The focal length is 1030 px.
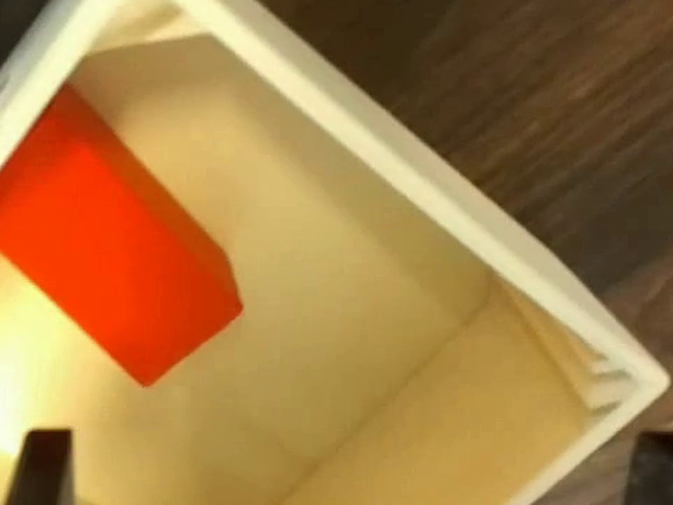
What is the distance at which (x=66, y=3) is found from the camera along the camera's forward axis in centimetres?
18.4

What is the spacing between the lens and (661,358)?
0.934 feet

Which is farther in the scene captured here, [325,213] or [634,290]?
[634,290]

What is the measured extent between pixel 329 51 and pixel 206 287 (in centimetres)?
5.8

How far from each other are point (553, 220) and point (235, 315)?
8.3 cm

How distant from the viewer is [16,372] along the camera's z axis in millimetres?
248

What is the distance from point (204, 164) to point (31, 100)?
0.247 ft

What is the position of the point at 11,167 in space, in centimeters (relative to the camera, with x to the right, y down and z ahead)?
(-6.5, -1.7, 20.0)

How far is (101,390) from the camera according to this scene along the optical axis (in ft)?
0.83

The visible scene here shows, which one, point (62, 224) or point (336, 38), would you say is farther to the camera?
point (336, 38)

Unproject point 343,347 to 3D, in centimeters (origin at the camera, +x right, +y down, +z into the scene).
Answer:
(0.1, 2.4, 26.2)

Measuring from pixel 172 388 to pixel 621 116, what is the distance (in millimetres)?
123

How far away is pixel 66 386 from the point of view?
252 millimetres

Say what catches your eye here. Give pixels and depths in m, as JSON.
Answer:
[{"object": "orange block", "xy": [105, 246], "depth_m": 0.213}]

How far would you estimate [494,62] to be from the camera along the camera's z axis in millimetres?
242

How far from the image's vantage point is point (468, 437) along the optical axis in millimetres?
240

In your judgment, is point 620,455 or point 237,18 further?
point 620,455

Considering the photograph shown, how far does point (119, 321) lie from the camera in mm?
220
